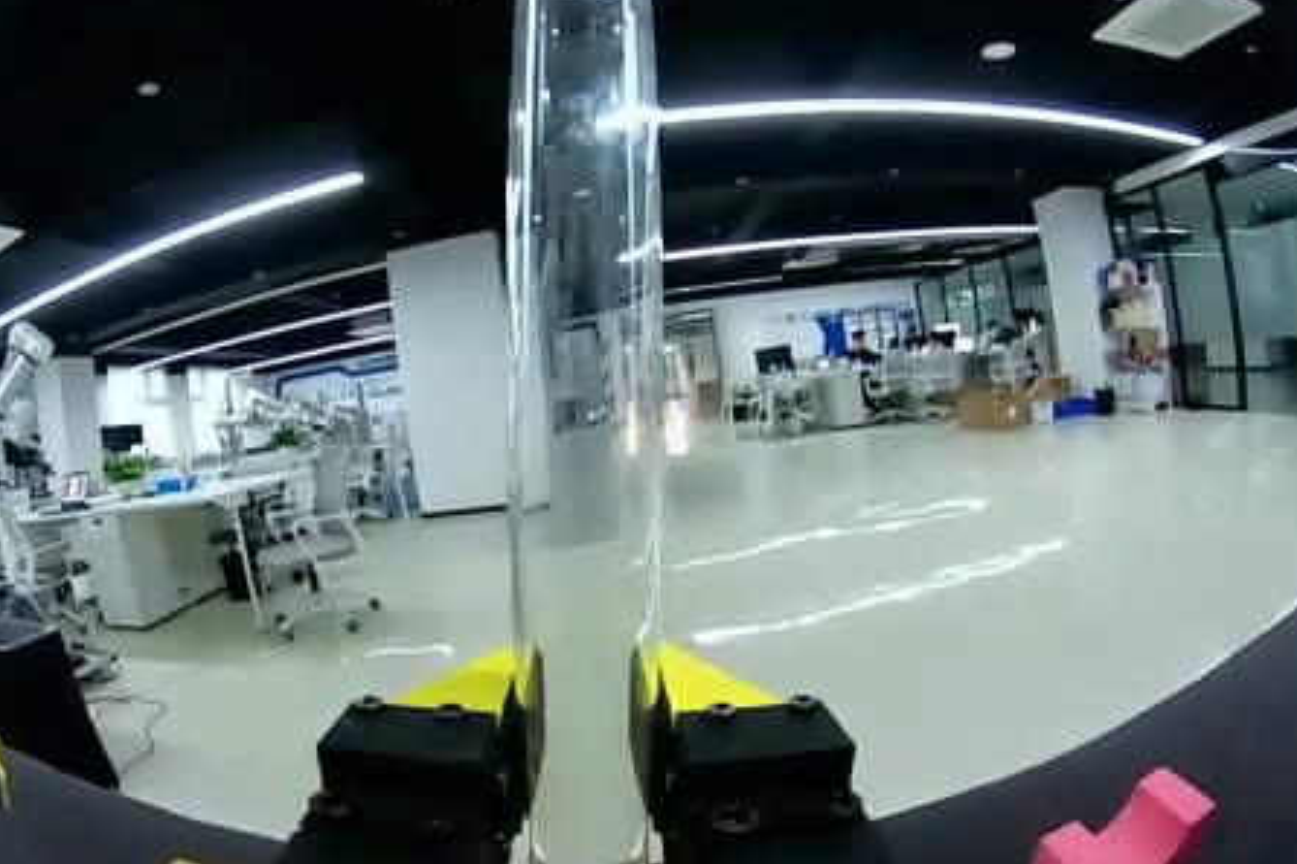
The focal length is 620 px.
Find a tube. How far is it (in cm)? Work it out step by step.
Location: (580, 114)
Edges: (510, 478), (658, 478)
Apparent size = 658 - 510 = 148 px
Actual size ≈ 2.1 cm
Distance from the camera = focal length * actual size / apparent size = 620 * 2.1 / 148 = 8.8 cm
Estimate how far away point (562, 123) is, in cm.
8.4
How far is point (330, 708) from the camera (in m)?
1.90
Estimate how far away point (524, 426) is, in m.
0.09
